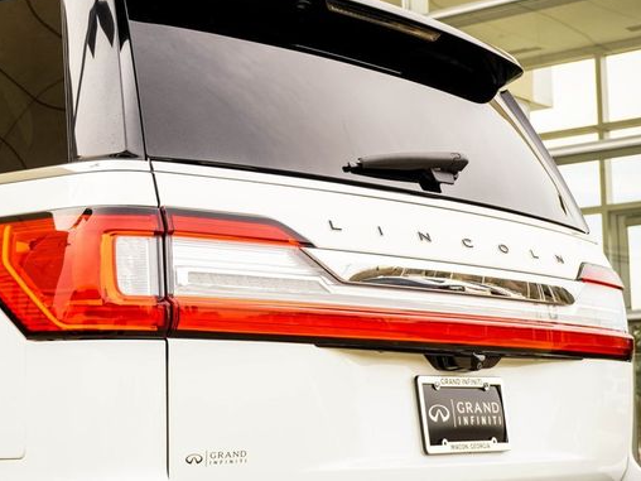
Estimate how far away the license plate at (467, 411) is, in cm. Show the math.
Edge pixels: (419, 415), (505, 415)
Real size ~ 18.3 cm
Size in pixels = 505 - 419 = 86 px
Focal length ~ 1440 px
Depth = focal length * real size / size in pixels = 1440 * 18.3 / 86 = 306.4 cm
